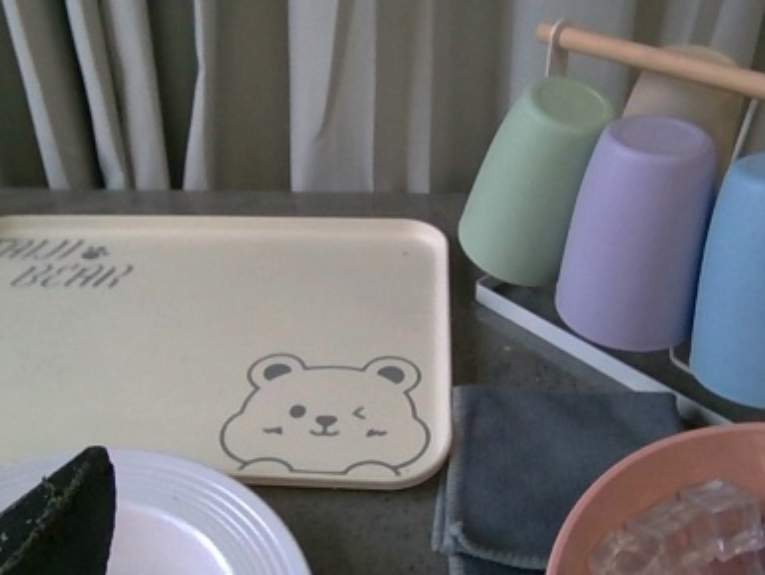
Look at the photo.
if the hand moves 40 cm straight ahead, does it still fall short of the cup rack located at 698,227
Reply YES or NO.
NO
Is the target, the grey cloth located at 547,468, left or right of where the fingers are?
Right, no doubt.
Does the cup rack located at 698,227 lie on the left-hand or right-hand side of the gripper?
Right.
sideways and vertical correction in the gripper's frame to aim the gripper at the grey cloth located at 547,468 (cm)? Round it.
You'd move 8 cm to the right and 20 cm down.
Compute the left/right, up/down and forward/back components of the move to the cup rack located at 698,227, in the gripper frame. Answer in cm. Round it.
The TCP reaches the cup rack located at 698,227 after a tool-frame translation of 14 cm to the right, 9 cm down and 27 cm forward.
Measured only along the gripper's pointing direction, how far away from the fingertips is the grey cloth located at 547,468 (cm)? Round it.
Something like 22 cm.
